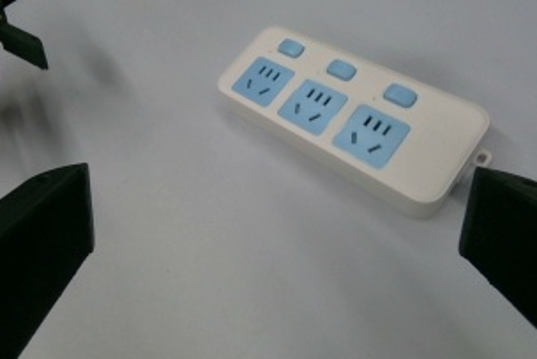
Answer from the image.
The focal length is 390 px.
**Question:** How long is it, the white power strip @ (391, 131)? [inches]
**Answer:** 6.5 inches.

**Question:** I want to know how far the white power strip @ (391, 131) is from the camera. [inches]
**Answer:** 8.8 inches from the camera.

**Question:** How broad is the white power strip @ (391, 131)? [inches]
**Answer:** I'd put it at 2.9 inches.

